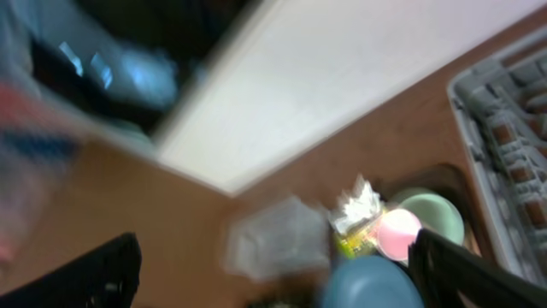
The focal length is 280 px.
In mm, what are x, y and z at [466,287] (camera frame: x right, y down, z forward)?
(47, 32, 66)

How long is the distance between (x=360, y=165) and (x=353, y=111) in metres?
0.171

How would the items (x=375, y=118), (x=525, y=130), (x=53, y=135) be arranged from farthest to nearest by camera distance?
(x=53, y=135), (x=375, y=118), (x=525, y=130)

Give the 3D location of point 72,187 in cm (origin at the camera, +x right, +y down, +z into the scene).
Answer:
(-65.0, 11.4, 89.8)

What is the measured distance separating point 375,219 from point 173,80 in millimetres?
659

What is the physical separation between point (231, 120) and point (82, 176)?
0.547 meters

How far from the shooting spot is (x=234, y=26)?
25.05 inches

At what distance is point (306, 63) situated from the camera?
65.2 centimetres

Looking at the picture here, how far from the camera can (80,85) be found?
35.11 inches

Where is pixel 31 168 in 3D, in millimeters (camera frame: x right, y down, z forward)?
(-744, 50, 852)

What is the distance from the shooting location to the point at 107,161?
3.259ft

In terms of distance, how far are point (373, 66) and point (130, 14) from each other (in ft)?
1.957

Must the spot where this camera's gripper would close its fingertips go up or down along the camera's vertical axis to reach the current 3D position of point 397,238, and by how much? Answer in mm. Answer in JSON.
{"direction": "down", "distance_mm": 95}

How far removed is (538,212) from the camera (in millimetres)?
360

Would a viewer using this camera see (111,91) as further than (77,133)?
No

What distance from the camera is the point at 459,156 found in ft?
1.580

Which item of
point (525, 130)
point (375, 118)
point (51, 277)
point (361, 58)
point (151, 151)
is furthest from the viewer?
point (151, 151)

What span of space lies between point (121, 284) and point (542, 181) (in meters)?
0.495

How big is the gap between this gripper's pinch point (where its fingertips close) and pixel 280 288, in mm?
676

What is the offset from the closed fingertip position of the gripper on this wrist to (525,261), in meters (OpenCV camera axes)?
(0.289, 0.089, 0.218)

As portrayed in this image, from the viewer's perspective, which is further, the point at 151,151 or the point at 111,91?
the point at 151,151

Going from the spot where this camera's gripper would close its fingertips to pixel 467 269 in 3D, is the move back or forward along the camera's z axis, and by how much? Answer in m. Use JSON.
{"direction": "back", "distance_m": 0.027}

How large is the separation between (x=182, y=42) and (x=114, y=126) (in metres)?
0.544

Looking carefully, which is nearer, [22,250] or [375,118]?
[375,118]

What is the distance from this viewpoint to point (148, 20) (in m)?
0.674

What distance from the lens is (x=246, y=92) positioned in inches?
29.81

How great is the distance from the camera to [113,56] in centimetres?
77.8
